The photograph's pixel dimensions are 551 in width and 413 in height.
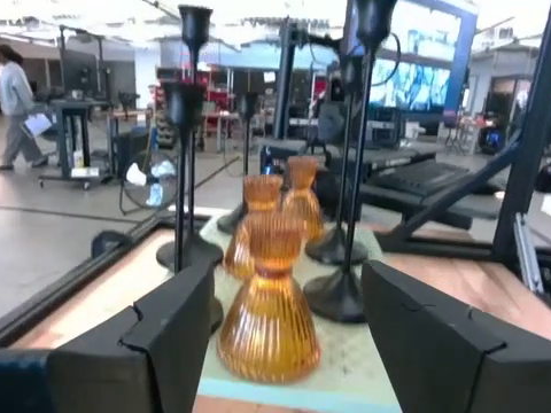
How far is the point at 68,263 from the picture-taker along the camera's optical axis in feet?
6.80

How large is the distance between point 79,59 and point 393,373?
13.943ft

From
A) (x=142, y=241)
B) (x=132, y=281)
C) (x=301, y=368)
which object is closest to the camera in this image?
(x=301, y=368)

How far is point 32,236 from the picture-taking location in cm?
230.8

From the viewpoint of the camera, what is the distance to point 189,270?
0.10 metres

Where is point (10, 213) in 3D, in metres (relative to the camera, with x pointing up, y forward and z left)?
(-0.054, 2.602, 1.941)

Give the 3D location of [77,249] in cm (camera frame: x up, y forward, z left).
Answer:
(-26.5, 221.4, 122.1)

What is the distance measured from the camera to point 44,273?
1.96 m

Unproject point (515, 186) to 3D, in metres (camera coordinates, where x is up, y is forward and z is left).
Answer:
(0.037, 0.714, -0.447)

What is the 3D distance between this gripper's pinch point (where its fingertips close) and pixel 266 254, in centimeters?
12.9

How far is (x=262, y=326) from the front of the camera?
0.23m

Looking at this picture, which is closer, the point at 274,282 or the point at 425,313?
the point at 425,313

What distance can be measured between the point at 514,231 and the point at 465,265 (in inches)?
8.67

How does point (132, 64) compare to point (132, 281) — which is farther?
point (132, 64)

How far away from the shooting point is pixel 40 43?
393.3 cm

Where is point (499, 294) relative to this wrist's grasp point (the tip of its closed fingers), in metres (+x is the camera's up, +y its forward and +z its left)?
(-0.096, 0.394, -0.292)

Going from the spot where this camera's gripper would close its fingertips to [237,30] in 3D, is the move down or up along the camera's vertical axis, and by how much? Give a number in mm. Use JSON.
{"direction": "up", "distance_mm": 1705}

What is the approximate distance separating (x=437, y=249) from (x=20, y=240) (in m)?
2.52

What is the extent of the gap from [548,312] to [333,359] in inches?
14.21

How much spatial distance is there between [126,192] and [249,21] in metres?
1.96

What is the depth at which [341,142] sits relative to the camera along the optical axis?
0.73 metres

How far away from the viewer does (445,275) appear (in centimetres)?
54.0

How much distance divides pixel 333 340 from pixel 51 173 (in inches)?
151.71

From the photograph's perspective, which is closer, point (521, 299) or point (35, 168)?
point (521, 299)

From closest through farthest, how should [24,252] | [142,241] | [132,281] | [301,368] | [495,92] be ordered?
[301,368] → [132,281] → [142,241] → [24,252] → [495,92]

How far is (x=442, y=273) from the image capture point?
546mm

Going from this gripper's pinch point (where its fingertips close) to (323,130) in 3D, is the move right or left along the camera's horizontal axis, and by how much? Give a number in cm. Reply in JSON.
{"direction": "right", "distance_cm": 8.9}
